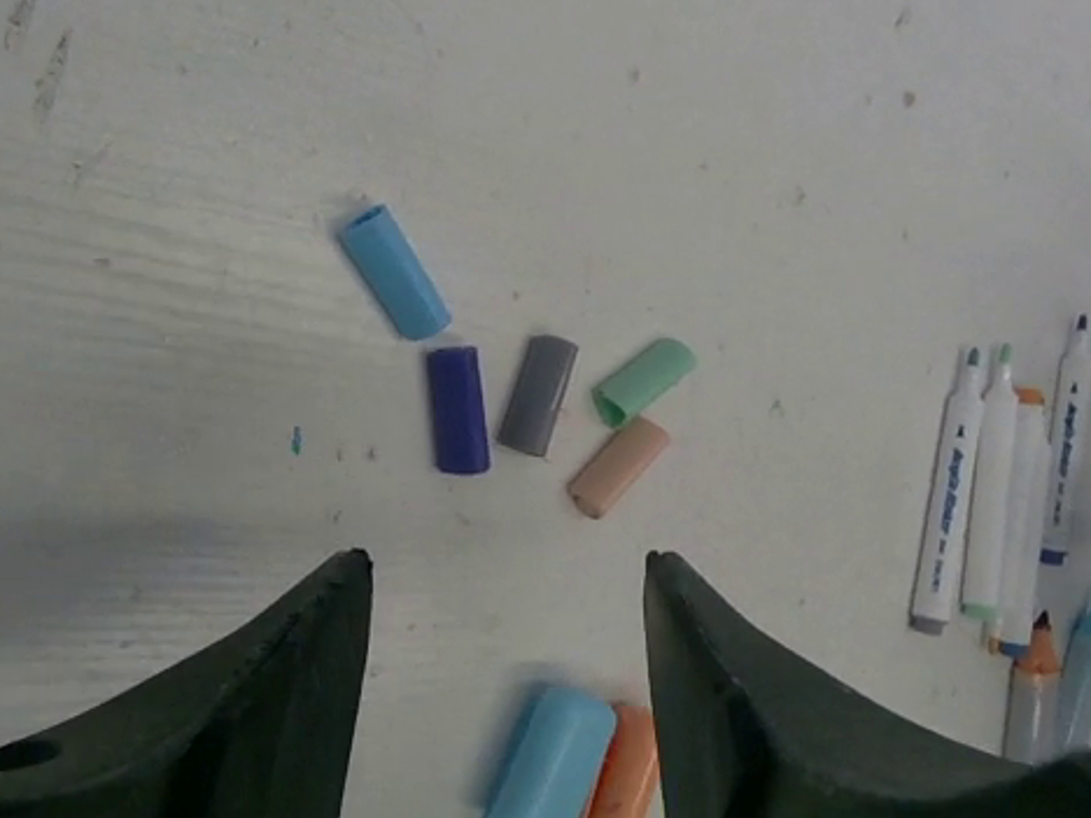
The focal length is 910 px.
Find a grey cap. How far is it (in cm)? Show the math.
Position in the image: (530, 420)
Edges: (519, 451), (556, 338)
Span in pixels = sqrt((556 - 519)^2 + (451 - 338)^2) = 119 px
Actual span ≈ 3.0 cm
Distance = focal length * actual span / span in pixels = 910 * 3.0 / 119 = 22.9 cm
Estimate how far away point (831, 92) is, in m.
0.30
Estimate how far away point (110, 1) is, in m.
0.17
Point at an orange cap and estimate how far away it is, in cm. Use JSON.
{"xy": [628, 779], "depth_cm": 24.5}
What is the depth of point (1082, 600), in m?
0.44
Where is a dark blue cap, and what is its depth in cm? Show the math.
Position in the image: (462, 443)
Edges: (451, 347), (464, 474)
Span in pixels = sqrt((464 - 451)^2 + (474 - 347)^2) = 128 px
Actual span ≈ 3.1 cm
Distance = focal length * actual span / span in pixels = 910 * 3.1 / 128 = 22.0 cm
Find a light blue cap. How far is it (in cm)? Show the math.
Position in the image: (374, 243)
Edges: (359, 218), (431, 335)
Span in pixels = sqrt((431 - 359)^2 + (335 - 218)^2) = 137 px
Actual span ≈ 3.1 cm
Distance = focal length * actual span / span in pixels = 910 * 3.1 / 137 = 20.6 cm
